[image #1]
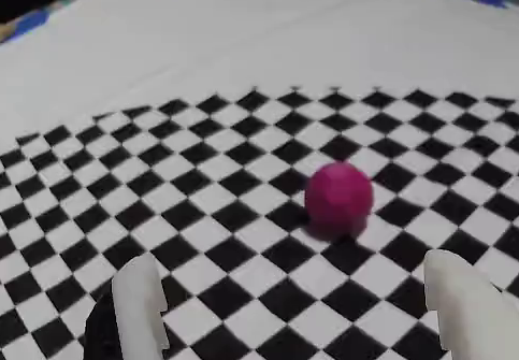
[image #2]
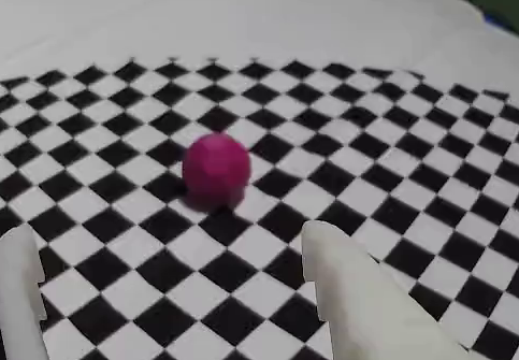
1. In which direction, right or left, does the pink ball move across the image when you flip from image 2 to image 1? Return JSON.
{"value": "right"}
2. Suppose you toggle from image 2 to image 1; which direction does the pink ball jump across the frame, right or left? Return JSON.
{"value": "right"}
